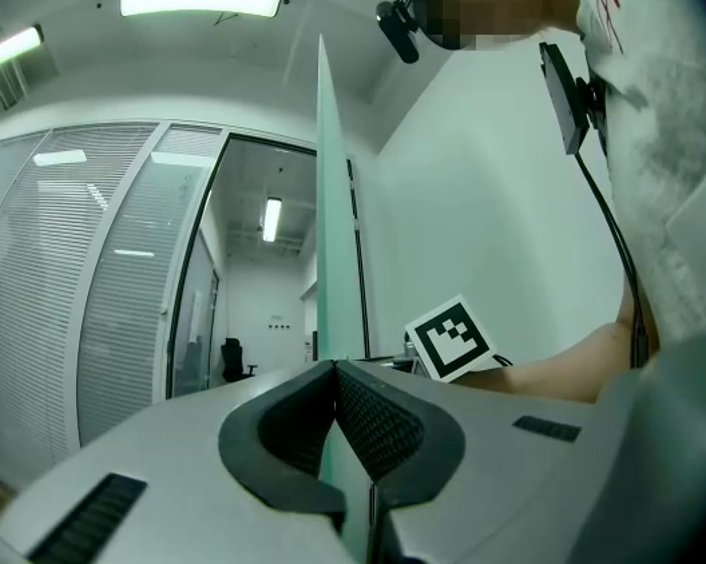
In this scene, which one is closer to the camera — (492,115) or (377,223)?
(492,115)

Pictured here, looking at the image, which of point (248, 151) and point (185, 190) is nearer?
point (185, 190)

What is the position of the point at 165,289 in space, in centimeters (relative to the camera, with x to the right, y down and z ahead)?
(-75.1, 4.6, 62.0)

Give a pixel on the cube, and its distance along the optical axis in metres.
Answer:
[453, 338], 0.182 metres

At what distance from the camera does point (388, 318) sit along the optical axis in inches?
40.36

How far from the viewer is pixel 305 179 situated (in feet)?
9.852

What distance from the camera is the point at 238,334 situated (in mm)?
3558

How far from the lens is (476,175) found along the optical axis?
0.744m

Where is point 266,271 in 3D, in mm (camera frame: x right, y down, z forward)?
(-1881, -202, 4163)

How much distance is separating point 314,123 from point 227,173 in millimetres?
2120

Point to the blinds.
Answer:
(66,284)

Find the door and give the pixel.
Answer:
(330,218)

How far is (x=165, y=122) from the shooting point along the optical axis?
730 millimetres

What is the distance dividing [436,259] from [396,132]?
1027 mm

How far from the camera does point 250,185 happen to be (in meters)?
2.854

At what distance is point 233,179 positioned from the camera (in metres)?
2.675

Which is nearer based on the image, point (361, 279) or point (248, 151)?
point (361, 279)

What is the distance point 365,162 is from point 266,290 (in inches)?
137.08

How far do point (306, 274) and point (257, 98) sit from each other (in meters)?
3.214

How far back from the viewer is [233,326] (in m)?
3.548
